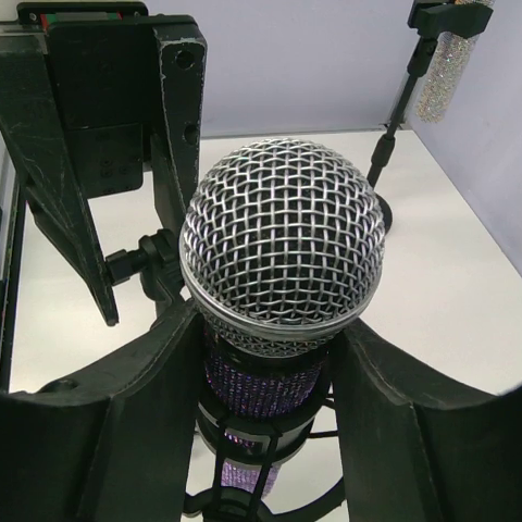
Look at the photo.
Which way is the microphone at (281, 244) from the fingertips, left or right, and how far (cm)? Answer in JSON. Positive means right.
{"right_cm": 0.4}
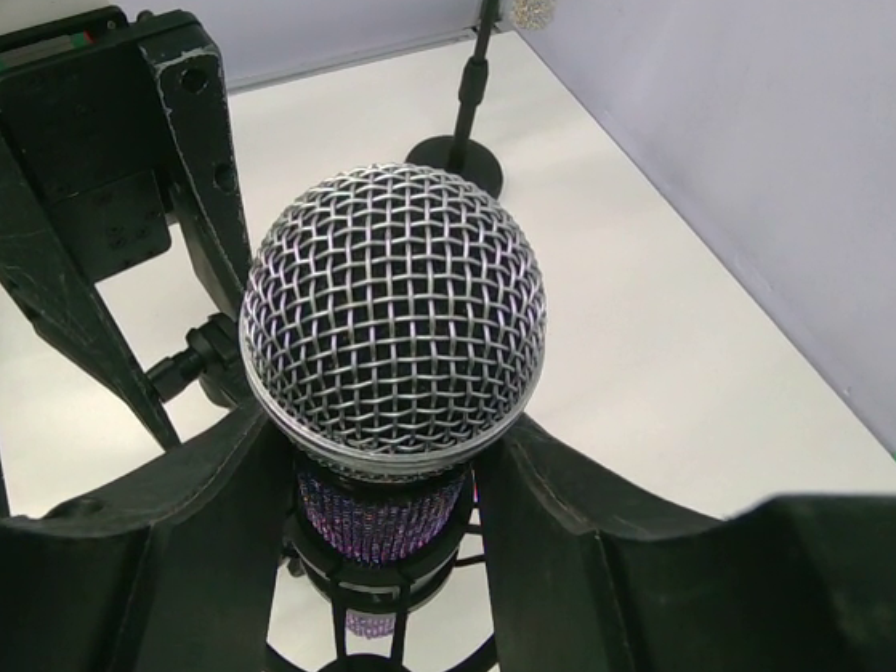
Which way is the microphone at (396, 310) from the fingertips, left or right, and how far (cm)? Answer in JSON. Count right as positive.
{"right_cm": 0.3}
